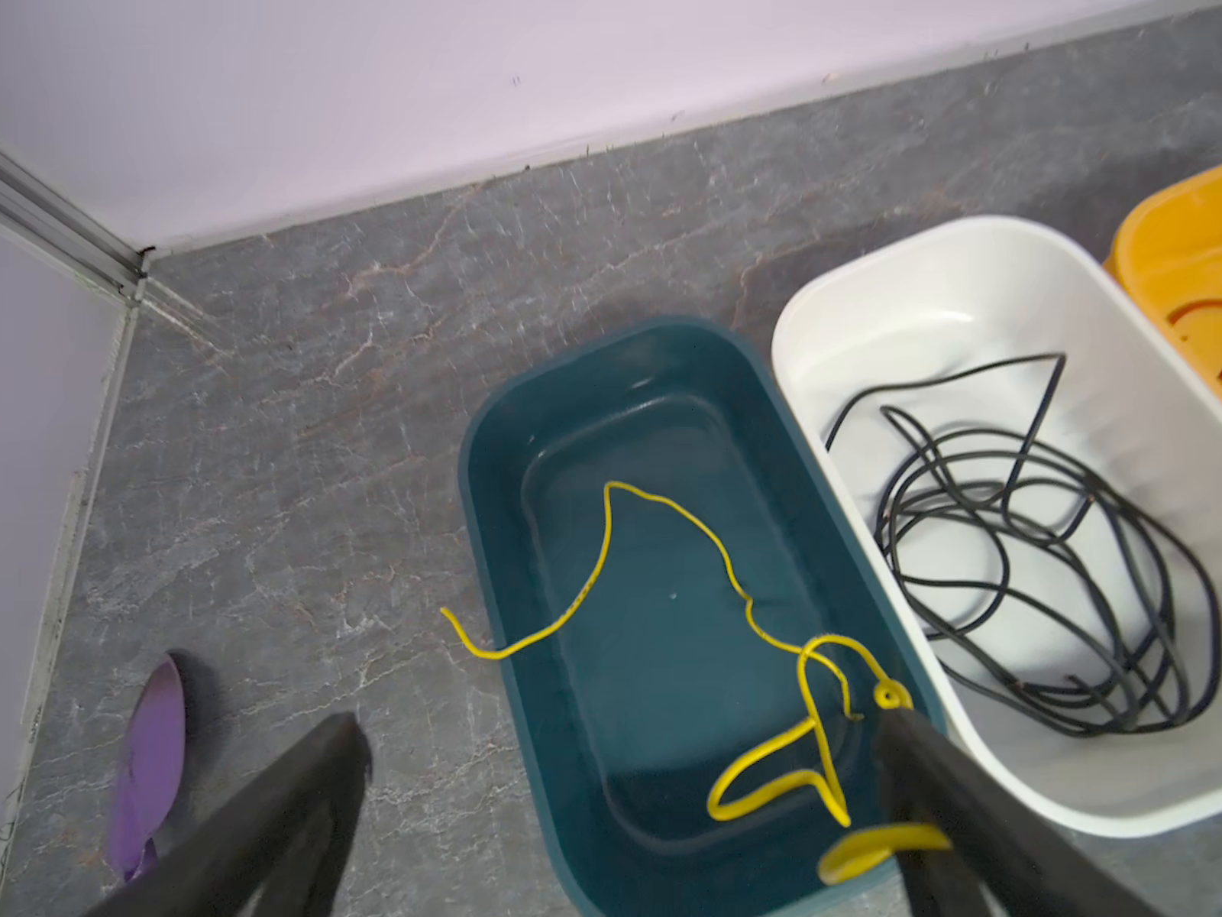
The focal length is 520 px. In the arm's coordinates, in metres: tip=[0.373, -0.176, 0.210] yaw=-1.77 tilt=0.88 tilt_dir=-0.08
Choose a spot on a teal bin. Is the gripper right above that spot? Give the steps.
Teal bin: pixel (654, 689)
Going straight down, the gripper lands at: (655, 710)
Gap right in the image ≈ -0.001 m
Gap up in the image ≈ 0.010 m
Image right, in the arm's axes = (cos(yaw), sin(yaw)) = (cos(-1.77), sin(-1.77)) = (-0.198, -0.980)
Image up, in the arm's axes = (-sin(yaw), cos(yaw)) = (0.980, -0.198)
Move = gap right × image right + gap up × image up = -0.001 × (-0.198, -0.980) + 0.010 × (0.980, -0.198) = (0.010, -0.001) m
Target = tip + move = (0.373, -0.176) + (0.010, -0.001) = (0.383, -0.177) m
Distance to move = √(0.010² + (-0.001)²) = 0.010 m
Lined up (within 0.02 m)? 0.010 < 0.02, so yes
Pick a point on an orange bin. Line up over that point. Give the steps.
Orange bin: pixel (1208, 215)
Going straight down, the gripper lands at: (655, 710)
Gap right in the image ≈ 0.310 m
Gap up in the image ≈ 0.227 m
Image right, in the arm's axes = (cos(yaw), sin(yaw)) = (cos(-1.77), sin(-1.77)) = (-0.198, -0.980)
Image up, in the arm's axes = (-sin(yaw), cos(yaw)) = (0.980, -0.198)
Move = gap right × image right + gap up × image up = 0.310 × (-0.198, -0.980) + 0.227 × (0.980, -0.198) = (0.161, -0.349) m
Target = tip + move = (0.373, -0.176) + (0.161, -0.349) = (0.534, -0.525) m
Distance to move = √(0.161² + (-0.349)²) = 0.384 m
Already lined up (within 0.02 m)? 0.384 ≥ 0.02, so no
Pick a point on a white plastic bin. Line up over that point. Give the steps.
White plastic bin: pixel (984, 288)
Going straight down, the gripper lands at: (655, 710)
Gap right in the image ≈ 0.192 m
Gap up in the image ≈ 0.199 m
Image right, in the arm's axes = (cos(yaw), sin(yaw)) = (cos(-1.77), sin(-1.77)) = (-0.198, -0.980)
Image up, in the arm's axes = (-sin(yaw), cos(yaw)) = (0.980, -0.198)
Move = gap right × image right + gap up × image up = 0.192 × (-0.198, -0.980) + 0.199 × (0.980, -0.198) = (0.157, -0.228) m
Target = tip + move = (0.373, -0.176) + (0.157, -0.228) = (0.530, -0.404) m
Distance to move = √(0.157² + (-0.228)²) = 0.277 m
Already lined up (within 0.02 m)? 0.277 ≥ 0.02, so no
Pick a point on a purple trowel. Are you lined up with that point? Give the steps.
Purple trowel: pixel (150, 772)
Going straight down, the gripper lands at: (655, 710)
Gap right in the image ≈ -0.273 m
Gap up in the image ≈ -0.027 m
Image right, in the arm's axes = (cos(yaw), sin(yaw)) = (cos(-1.77), sin(-1.77)) = (-0.198, -0.980)
Image up, in the arm's axes = (-sin(yaw), cos(yaw)) = (0.980, -0.198)
Move = gap right × image right + gap up × image up = -0.273 × (-0.198, -0.980) + (-0.027) × (0.980, -0.198) = (0.028, 0.273) m
Target = tip + move = (0.373, -0.176) + (0.028, 0.273) = (0.401, 0.097) m
Distance to move = √(0.028² + 0.273²) = 0.274 m
Lined up (within 0.02 m)? 0.274 ≥ 0.02, so no
